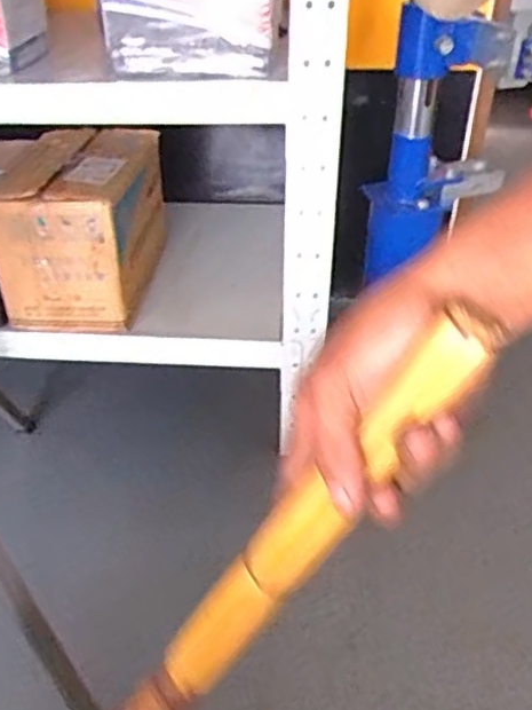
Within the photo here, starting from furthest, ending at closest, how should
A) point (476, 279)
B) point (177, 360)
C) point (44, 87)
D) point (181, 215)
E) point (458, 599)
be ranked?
point (181, 215) > point (177, 360) > point (458, 599) > point (44, 87) > point (476, 279)

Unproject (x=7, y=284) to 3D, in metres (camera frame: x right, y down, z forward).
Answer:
(-0.466, -0.127, 1.199)

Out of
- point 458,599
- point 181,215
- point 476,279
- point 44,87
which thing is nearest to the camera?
point 476,279

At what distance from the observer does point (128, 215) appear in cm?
126.4

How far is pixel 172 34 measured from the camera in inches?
39.19

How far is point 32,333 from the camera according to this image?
1260mm

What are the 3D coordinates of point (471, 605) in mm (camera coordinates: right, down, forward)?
(324, 394, 1098)

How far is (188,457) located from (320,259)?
0.559 meters

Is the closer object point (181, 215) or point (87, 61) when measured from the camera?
point (87, 61)

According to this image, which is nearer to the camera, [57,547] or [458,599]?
[458,599]

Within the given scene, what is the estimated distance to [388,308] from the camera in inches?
13.29

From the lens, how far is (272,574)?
40.2cm

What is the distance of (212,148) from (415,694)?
133.5 centimetres

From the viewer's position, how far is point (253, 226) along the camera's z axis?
1.585 m

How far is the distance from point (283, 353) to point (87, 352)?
372 millimetres

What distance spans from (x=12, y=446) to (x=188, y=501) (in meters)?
0.381

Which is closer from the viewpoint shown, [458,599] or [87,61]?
[458,599]

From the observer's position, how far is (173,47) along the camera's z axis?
1007 mm

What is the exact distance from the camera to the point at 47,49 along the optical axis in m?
1.215

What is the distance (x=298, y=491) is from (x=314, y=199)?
29.34 inches

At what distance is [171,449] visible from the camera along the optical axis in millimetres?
1436

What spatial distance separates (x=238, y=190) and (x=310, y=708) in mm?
1204

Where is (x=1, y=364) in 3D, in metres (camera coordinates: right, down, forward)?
(-0.517, 0.019, 1.304)
